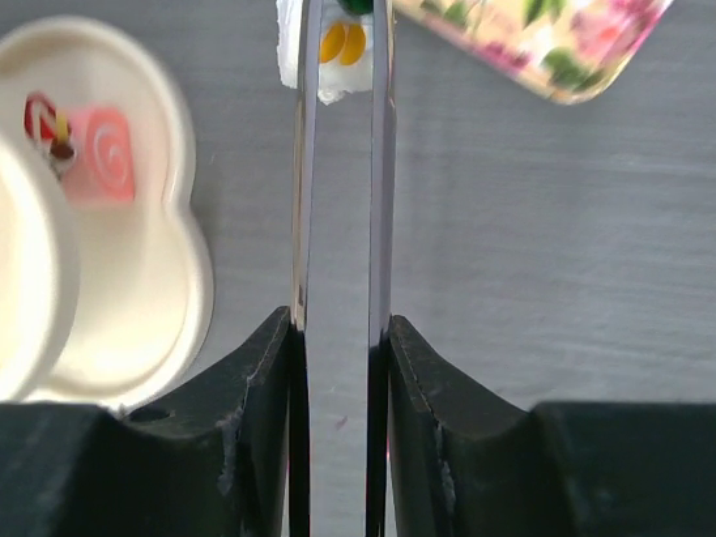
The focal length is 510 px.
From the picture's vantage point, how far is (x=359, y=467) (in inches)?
12.66

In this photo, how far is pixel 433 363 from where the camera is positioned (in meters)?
0.102

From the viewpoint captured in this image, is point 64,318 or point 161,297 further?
point 161,297

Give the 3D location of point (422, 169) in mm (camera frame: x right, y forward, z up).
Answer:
(38, 299, 58)

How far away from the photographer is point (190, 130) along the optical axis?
31.1cm

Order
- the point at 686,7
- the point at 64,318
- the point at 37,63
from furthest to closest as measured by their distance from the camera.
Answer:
the point at 37,63 → the point at 686,7 → the point at 64,318

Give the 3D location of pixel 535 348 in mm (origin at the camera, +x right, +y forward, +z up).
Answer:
(103, 299, -46)

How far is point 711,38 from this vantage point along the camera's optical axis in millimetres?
270

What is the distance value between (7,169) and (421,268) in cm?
20.9

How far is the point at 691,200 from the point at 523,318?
110 millimetres

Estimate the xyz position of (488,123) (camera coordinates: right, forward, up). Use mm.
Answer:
(74, 291, 83)

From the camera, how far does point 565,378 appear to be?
0.976 ft

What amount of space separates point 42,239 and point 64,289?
2.1 cm

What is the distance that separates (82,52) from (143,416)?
317 mm

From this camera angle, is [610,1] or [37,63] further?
[37,63]

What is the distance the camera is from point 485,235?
0.975 feet

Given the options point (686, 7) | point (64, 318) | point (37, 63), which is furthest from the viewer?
point (37, 63)

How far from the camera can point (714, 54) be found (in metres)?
0.270

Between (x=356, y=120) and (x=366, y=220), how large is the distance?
59 millimetres

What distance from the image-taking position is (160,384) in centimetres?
32.4

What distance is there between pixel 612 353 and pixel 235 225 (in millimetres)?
235

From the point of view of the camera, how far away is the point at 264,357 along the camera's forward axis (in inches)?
4.14

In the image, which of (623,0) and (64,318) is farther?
(623,0)
